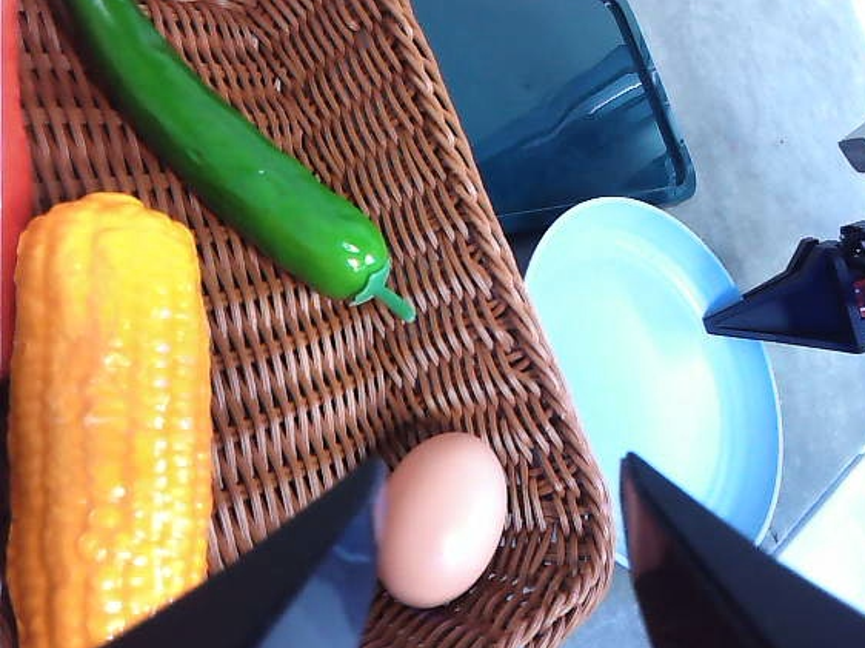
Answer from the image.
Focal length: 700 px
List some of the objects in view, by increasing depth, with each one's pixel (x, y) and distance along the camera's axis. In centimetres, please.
1. pink egg: [440, 514]; 22.9 cm
2. light blue plate: [622, 291]; 40.5 cm

